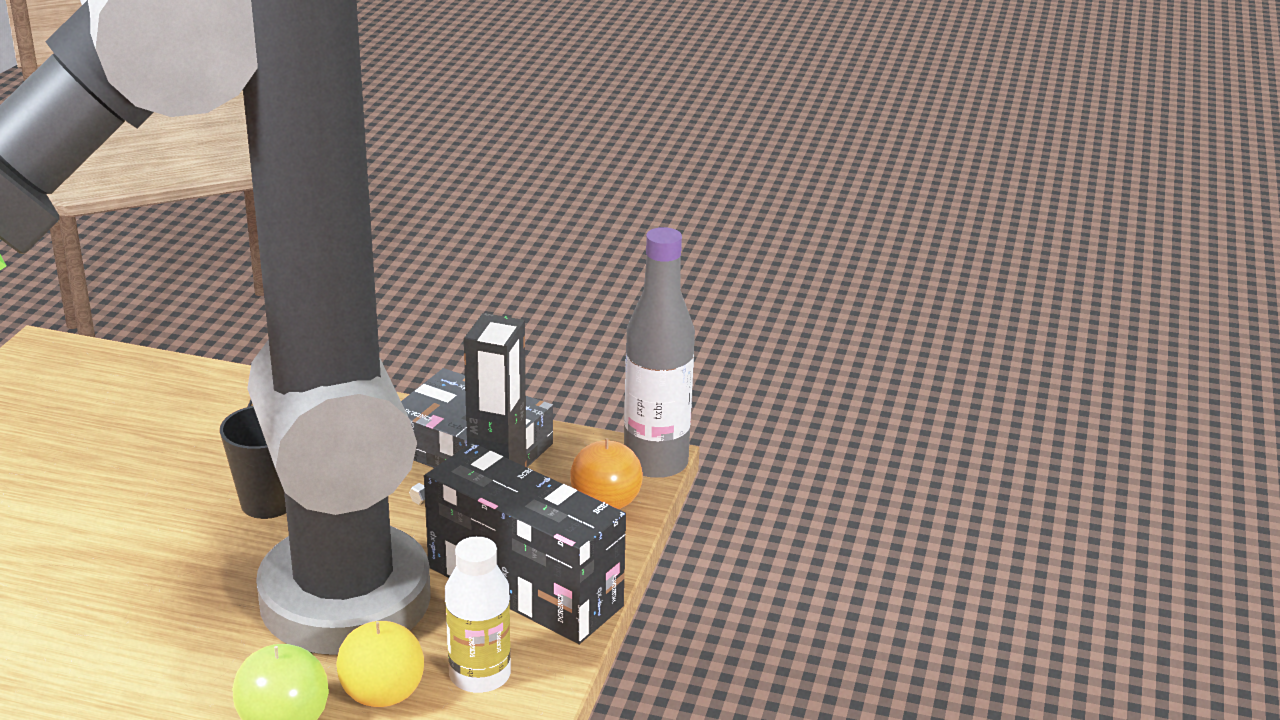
In camera coordinates, the bottle at pixel (x=660, y=363) has a depth of 1.48 meters.
The camera's distance to the box at pixel (x=496, y=386) comes out to 1.40 meters.
Between the spot at pixel (x=819, y=593) and the spot at pixel (x=631, y=465), the more distant from the lens is the spot at pixel (x=819, y=593).
The spot at pixel (x=819, y=593) and the bottle at pixel (x=660, y=363) sit about 1.38 meters from each other.
